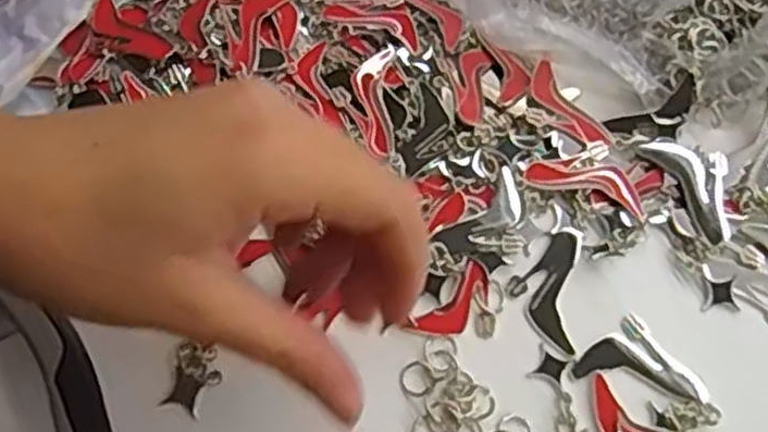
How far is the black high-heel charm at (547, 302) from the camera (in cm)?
31.2
